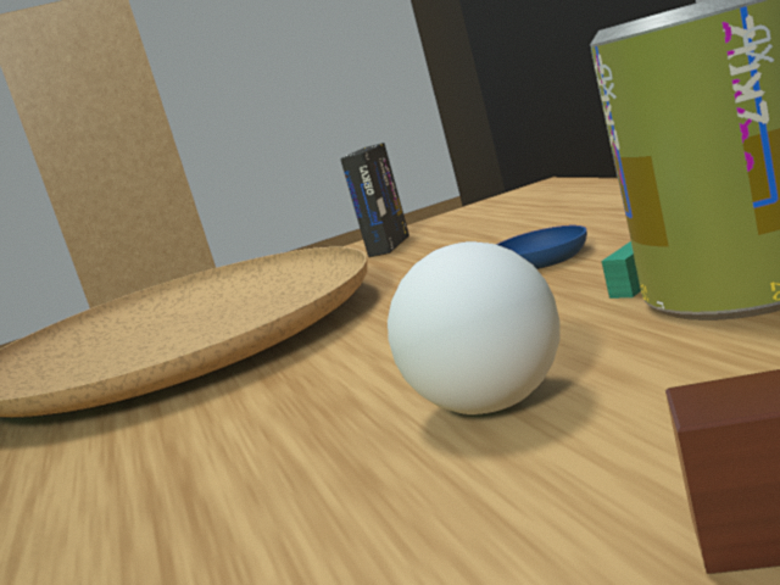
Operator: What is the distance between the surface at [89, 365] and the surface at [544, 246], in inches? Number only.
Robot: 10.9
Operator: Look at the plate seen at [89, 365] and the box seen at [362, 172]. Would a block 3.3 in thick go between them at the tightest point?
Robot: No.
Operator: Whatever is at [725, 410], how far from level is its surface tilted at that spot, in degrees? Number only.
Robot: 0
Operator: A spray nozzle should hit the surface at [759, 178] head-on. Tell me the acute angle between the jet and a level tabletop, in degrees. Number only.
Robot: 0
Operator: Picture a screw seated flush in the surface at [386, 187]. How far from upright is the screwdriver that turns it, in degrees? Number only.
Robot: 90
